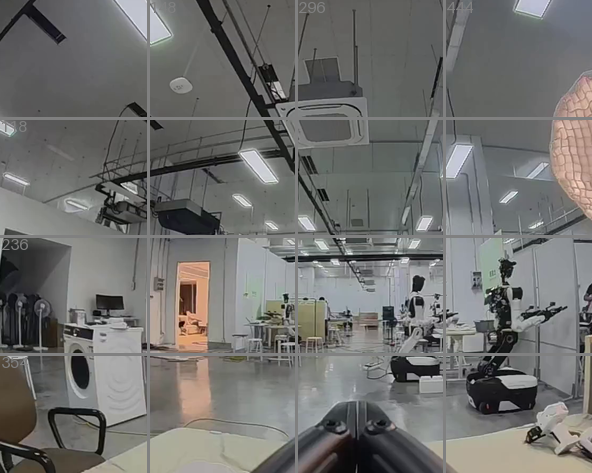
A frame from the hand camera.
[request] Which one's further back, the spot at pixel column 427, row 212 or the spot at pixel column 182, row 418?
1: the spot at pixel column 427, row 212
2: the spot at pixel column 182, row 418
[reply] 1
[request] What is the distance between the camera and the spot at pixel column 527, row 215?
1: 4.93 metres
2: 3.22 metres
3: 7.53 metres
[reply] 3
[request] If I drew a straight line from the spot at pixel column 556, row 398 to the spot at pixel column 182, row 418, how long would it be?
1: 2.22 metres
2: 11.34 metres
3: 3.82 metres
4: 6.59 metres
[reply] 3
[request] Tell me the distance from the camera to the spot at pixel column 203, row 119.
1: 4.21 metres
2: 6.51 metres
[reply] 2
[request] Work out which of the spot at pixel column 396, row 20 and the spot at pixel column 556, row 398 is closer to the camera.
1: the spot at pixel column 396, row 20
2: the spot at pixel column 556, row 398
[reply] 2
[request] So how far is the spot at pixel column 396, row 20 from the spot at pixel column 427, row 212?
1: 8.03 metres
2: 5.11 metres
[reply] 2
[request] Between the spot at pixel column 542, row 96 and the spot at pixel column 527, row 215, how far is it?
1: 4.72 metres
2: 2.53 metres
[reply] 1
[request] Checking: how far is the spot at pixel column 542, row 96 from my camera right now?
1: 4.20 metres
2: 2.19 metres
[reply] 1
